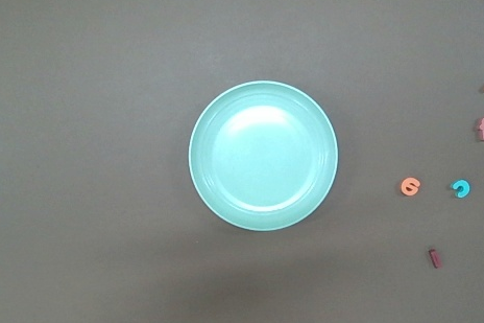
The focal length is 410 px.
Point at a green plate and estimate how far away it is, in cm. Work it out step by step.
Location: (264, 145)
Edge pixels: (189, 156), (337, 156)
Apparent size = 337 - 189 = 148 px
Physical size ≈ 19.6 cm
Depth = focal length · physical size / apparent size = 410 · 19.6 / 148 = 54.3 cm
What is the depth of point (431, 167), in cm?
56.9
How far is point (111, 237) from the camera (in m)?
0.572
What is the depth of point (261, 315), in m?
0.595
